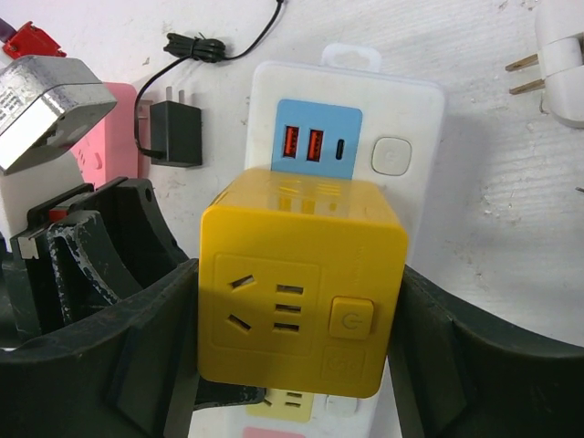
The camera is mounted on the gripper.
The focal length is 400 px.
Compared with the spot at pixel [135, 213], is the spot at pixel [104, 114] closer to the camera? True or false? -> true
What's the range from the camera to the spot at pixel [487, 398] (inches)? Tell me briefly. -> 2.5 inches or so.
How far from the camera would you say the spot at pixel [289, 49] is (inches)? Answer in a sentence. -> The camera is 11.1 inches from the spot at pixel [289, 49].
For this photo, is the spot at pixel [331, 230] or the spot at pixel [244, 23] closer to the camera? Tell me briefly. -> Closer: the spot at pixel [331, 230]
Does the spot at pixel [432, 401] fall at a range of less than 1.8 inches from the camera? True or false? -> false
Between the spot at pixel [331, 230] and the spot at pixel [135, 213], how far is it (inches)? Tell me briefly. -> About 5.5 inches apart.
Tell me the distance between the spot at pixel [289, 49] and the spot at pixel [487, 398]. I need it in inches. Tell me briefly. -> 10.6 inches
